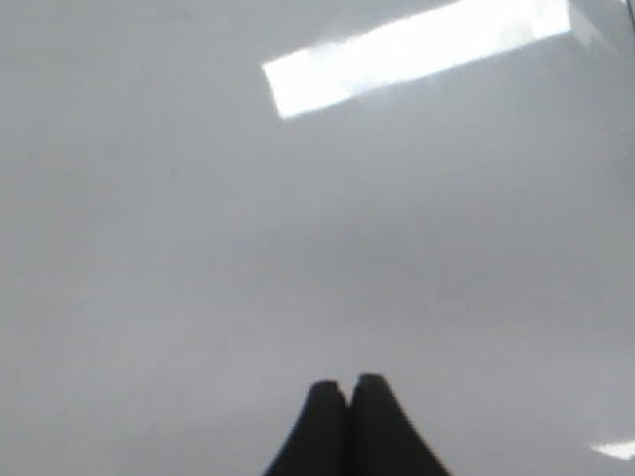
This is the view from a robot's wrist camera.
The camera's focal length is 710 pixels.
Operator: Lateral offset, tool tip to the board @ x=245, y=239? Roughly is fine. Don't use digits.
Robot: Left by thirty-four millimetres
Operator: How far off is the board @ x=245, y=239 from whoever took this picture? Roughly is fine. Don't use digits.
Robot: Two hundred thirty-seven millimetres
